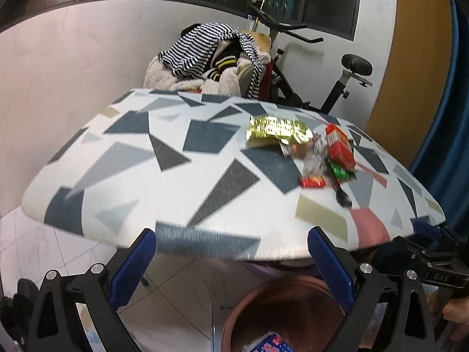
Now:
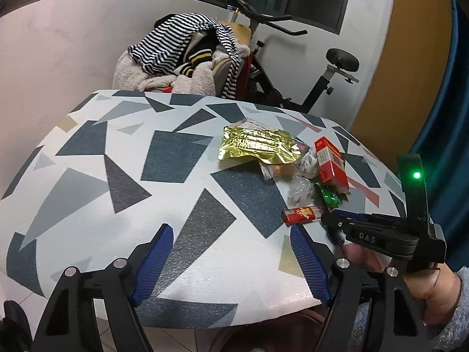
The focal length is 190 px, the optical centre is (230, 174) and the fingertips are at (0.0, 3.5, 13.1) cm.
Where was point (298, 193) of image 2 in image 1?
[311, 165]
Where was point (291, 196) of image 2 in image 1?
[305, 167]
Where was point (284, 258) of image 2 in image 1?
[299, 210]
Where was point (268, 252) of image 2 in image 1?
[286, 204]
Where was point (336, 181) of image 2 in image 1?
[342, 157]
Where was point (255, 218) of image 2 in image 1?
[276, 181]
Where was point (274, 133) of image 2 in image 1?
[291, 121]
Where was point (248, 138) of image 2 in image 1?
[270, 124]
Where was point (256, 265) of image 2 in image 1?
[276, 211]
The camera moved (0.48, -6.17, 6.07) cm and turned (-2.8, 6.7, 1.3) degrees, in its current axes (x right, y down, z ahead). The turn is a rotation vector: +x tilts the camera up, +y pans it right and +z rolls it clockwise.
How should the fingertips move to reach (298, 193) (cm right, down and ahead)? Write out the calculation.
Same point in image 1: (311, 165)
Lens distortion: small
Without the rotation = (311, 165) rotated by (2.8, -6.7, -1.3) degrees = (286, 155)
Shift in y = 155 − 193 = -38 px
Pixels from centre = 155 − 174 = -19 px
Depth = (focal length × move down − pixels from centre × move ahead) / shift = (190 × (-6.17) − (-19) × 6.07) / (-38) = (-1172.3 − (-115.33)) / (-38) = -1056.97 / (-38) = 27.8 cm
Right of the camera ≈ 10.4 cm
Down from the camera ≈ 2.9 cm
From the fingertips = (right, down, depth) − fingertips = (10.4, 2.9, 27.8) − (0.0, 3.5, 13.1) = (10.4, -0.6, 14.7) cm
Between the fingers? no
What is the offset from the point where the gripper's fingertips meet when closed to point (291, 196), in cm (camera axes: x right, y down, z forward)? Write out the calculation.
Same point in image 1: (305, 167)
Lens distortion: small
Without the rotation = (305, 167) rotated by (2.8, -6.7, -1.3) degrees = (280, 157)
Shift in y = 157 − 196 = -39 px
Pixels from centre = 157 − 174 = -17 px
Depth = (focal length × move down − pixels from centre × move ahead) / shift = (190 × (-6.17) − (-17) × 6.07) / (-39) = (-1172.3 − (-103.19)) / (-39) = -1069.11 / (-39) = 27.4 cm
Right of the camera ≈ 9.2 cm
Down from the camera ≈ 3.3 cm
From the fingertips = (right, down, depth) − fingertips = (9.2, 3.3, 27.4) − (0.0, 3.5, 13.1) = (9.2, -0.2, 14.3) cm
Between the fingers? no
